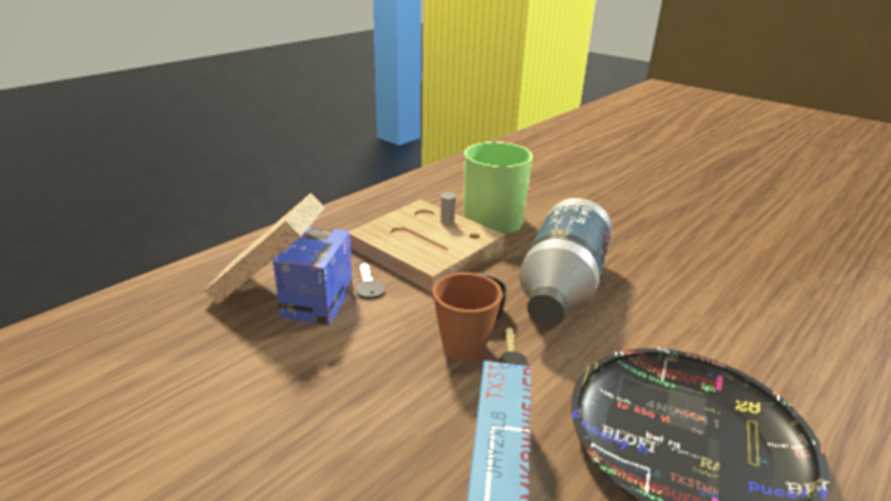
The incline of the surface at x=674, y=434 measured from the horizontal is 0°.
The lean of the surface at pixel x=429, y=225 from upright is 87°.
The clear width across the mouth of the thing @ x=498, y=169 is 3 inches.
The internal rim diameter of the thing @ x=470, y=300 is 2 inches.
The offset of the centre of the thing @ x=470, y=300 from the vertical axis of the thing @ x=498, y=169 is 9 inches.
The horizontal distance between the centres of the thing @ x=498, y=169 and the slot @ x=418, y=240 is 5 inches.
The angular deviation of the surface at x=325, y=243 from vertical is 90°.
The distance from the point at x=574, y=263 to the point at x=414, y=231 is 7 inches.
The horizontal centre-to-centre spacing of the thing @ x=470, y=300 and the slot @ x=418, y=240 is 6 inches.
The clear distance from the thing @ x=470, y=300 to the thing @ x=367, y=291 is 3 inches.
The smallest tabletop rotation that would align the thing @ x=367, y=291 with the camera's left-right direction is 75°.
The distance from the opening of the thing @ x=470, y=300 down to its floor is 2 inches.
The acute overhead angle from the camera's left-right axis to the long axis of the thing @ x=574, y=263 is 69°.
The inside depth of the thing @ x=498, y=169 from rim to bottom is 3 inches.
